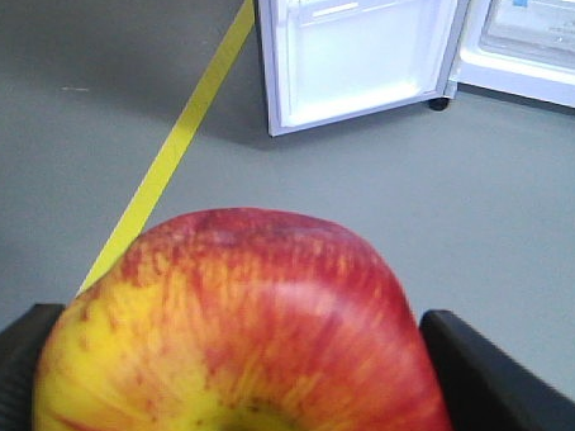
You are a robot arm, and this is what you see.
How far from the camera would you say the spot at pixel [507, 173] is? Give it in meters. Number only.
1.3
Identify whichever of the spot at pixel [541, 23] and the spot at pixel [253, 77] lies farther from the camera.
spot at pixel [253, 77]
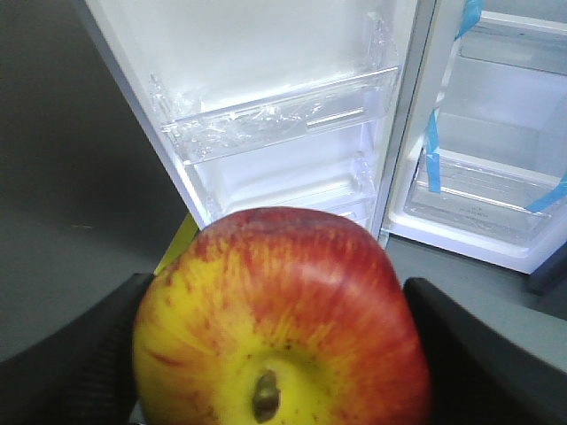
How far from the camera would you say the spot at pixel [103, 268] is? Give it in meters. Number only.
1.3
Identify whichever of the spot at pixel [446, 159] and the spot at pixel [15, 325] lies farther from the camera.
spot at pixel [15, 325]
